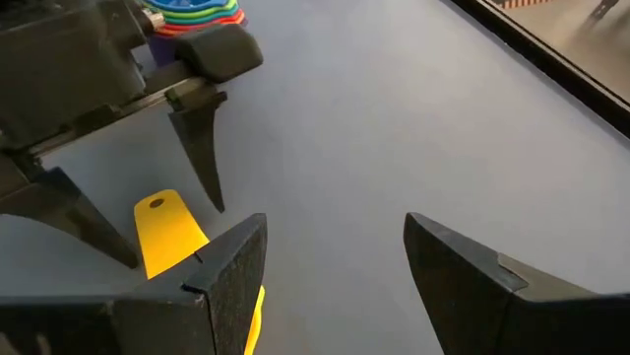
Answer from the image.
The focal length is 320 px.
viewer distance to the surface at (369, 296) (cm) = 21.5
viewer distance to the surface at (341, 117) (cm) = 29.7
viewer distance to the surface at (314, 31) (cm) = 36.5
